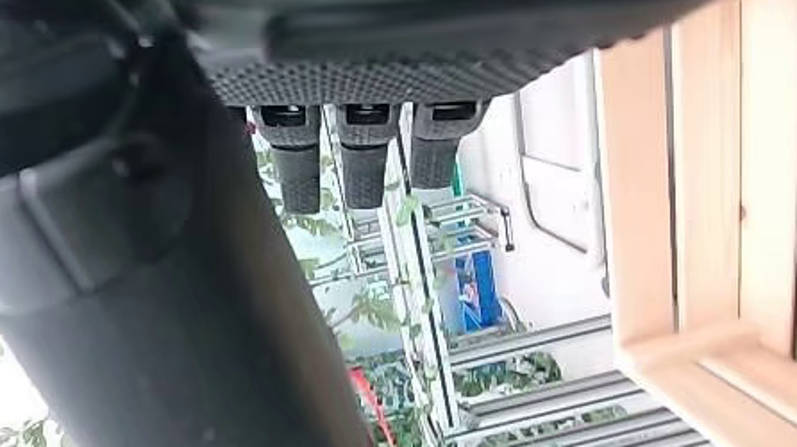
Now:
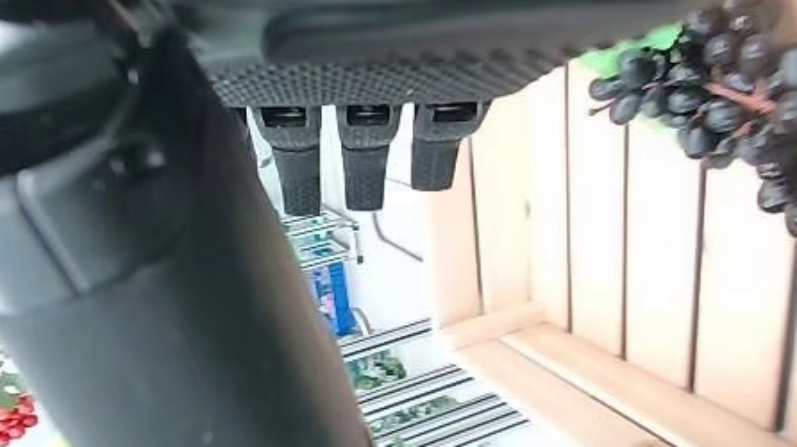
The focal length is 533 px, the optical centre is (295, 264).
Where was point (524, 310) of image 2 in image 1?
[732, 330]
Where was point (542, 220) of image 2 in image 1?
[761, 229]
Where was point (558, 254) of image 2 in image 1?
[782, 269]
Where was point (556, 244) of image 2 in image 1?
[780, 257]
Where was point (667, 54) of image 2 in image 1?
out of view
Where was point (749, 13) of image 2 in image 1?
out of view
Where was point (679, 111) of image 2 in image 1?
out of view
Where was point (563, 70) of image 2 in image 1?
out of view
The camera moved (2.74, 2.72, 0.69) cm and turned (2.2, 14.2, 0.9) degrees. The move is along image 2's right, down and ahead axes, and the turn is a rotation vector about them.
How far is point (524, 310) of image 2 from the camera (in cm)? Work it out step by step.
Same point in image 1: (732, 330)
Lens distortion: small
Corrected for the turn = (732, 330) rotated by (-2.2, -14.2, -0.9) degrees = (548, 335)
Disparity in y = 335 − 310 = 25 px
Pixels from centre = 335 − 264 = 71 px
Depth = (focal length × move down − pixels from centre × move ahead) ÷ disparity = (533 × 2.72 − 71 × 0.69) ÷ 25 = (1449.76 − 48.99) ÷ 25 = 1400.77 ÷ 25 = 56.0 cm
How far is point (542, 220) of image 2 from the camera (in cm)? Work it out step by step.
Same point in image 1: (761, 229)
Lens distortion: small
Corrected for the turn = (761, 229) rotated by (-2.2, -14.2, -0.9) degrees = (565, 248)
Disparity in y = 248 − 220 = 28 px
Pixels from centre = 248 − 264 = -16 px
Depth = (focal length × move down − pixels from centre × move ahead) ÷ disparity = (533 × 2.72 − (-16) × 0.69) ÷ 28 = (1449.76 − (-11.04)) ÷ 28 = 1460.8 ÷ 28 = 52.2 cm
